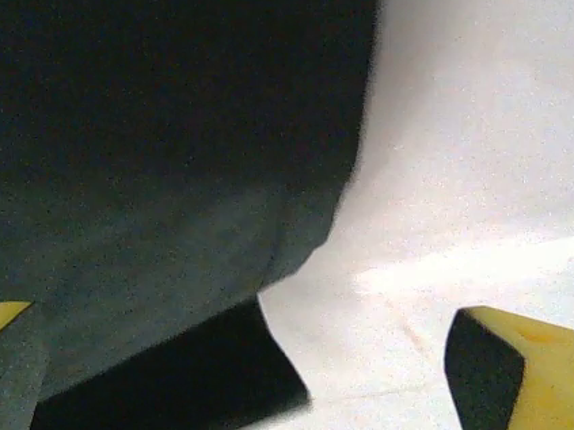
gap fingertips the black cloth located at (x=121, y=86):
13 cm.
